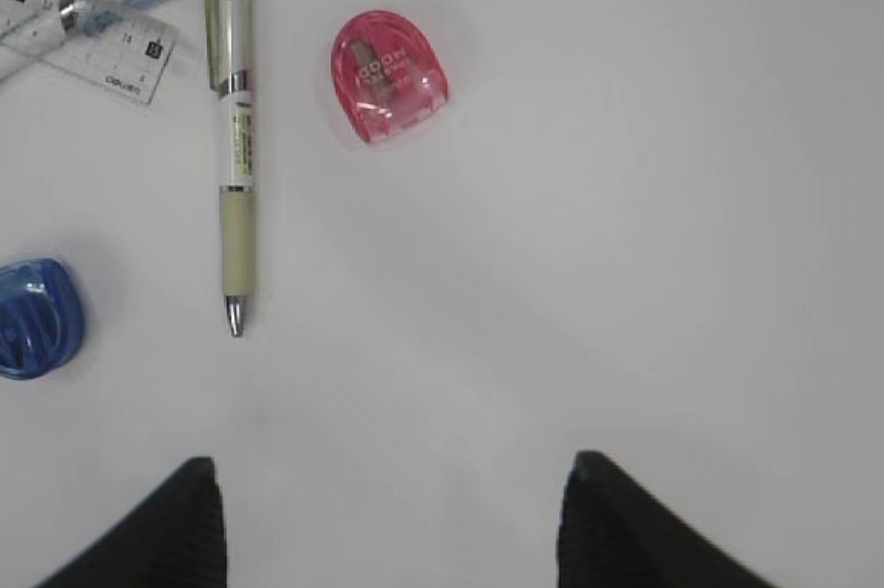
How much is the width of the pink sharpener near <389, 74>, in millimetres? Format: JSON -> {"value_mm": 38}
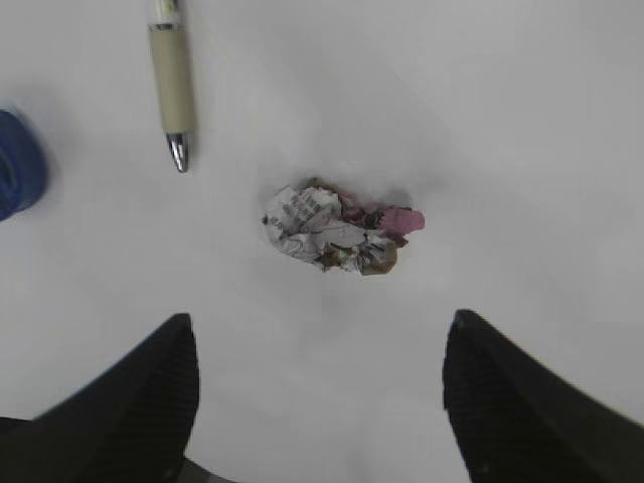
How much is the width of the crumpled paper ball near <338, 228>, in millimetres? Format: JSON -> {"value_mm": 34}
